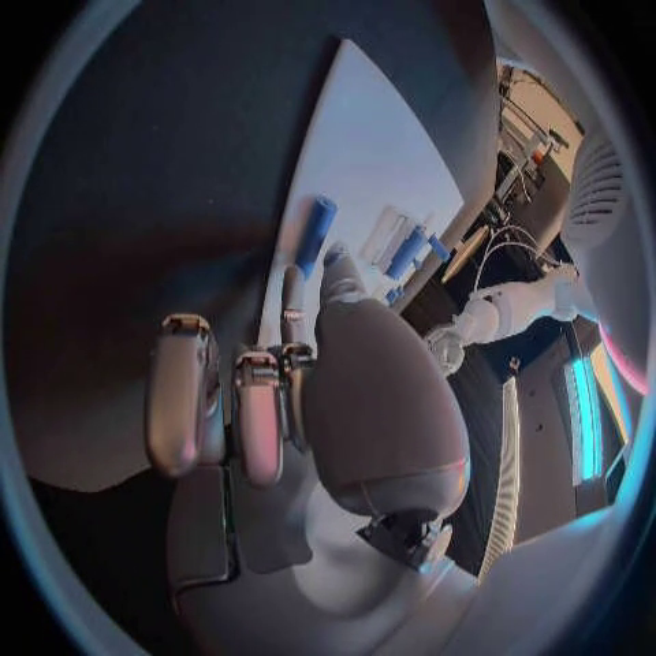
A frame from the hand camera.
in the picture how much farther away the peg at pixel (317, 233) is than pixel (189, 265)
2.8 centimetres
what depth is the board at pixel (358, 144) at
9.5 centimetres
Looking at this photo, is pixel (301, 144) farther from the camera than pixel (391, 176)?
No
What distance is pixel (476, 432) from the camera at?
140.6 centimetres
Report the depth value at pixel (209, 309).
11.9 centimetres
